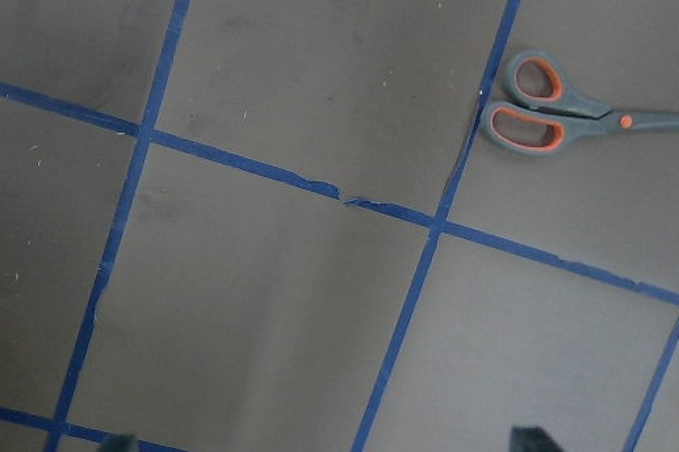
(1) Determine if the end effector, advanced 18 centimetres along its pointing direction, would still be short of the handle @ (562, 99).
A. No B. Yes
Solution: B.
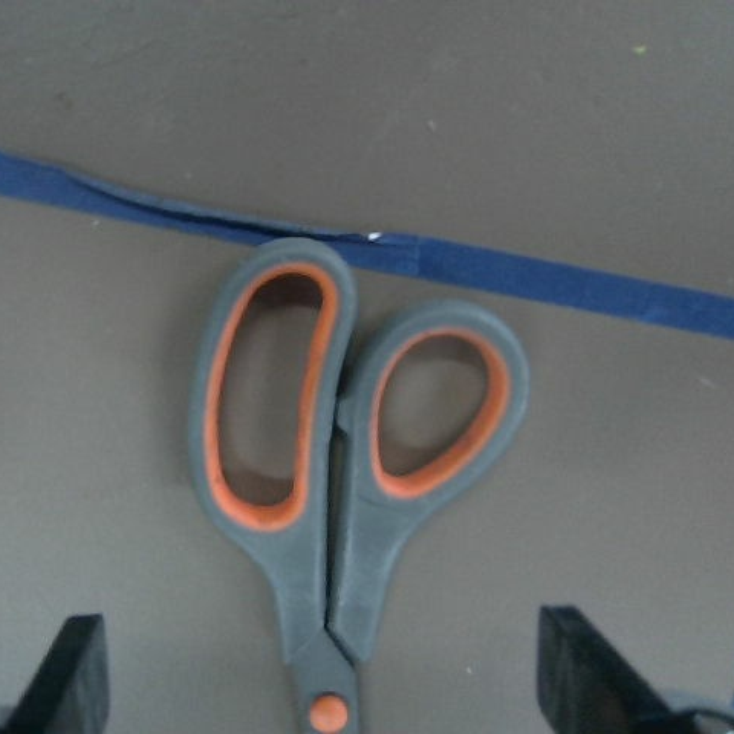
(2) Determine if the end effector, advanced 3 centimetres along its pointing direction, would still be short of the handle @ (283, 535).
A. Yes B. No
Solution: B.
